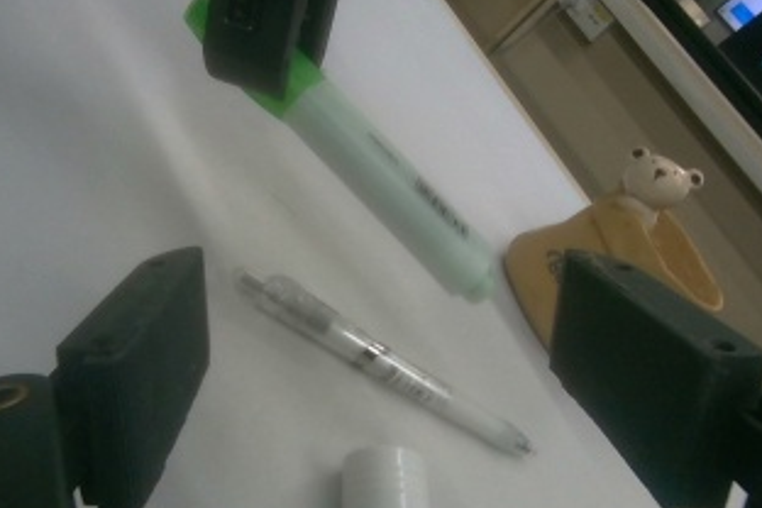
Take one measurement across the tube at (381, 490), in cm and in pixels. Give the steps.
True size ~ 2.5 cm
Edges: (340, 490), (426, 490)
Size in pixels = 426 - 340 = 86 px
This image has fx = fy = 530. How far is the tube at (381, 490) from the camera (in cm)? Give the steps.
Distance from the camera = focal length * true size / size in pixels = 530 * 2.5 / 86 = 15.4 cm
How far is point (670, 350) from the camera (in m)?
0.072
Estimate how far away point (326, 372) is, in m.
0.190
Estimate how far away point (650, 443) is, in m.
0.075
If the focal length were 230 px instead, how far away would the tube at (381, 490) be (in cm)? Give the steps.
Distance from the camera = focal length * true size / size in pixels = 230 * 2.5 / 86 = 6.7 cm
